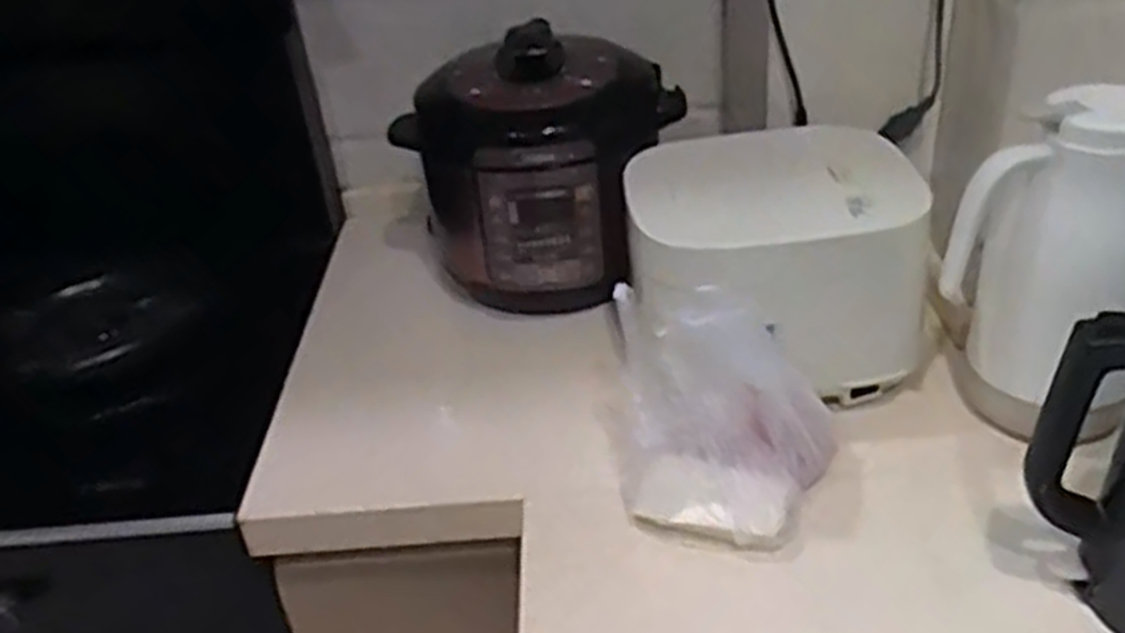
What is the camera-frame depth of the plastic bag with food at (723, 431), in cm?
81.7
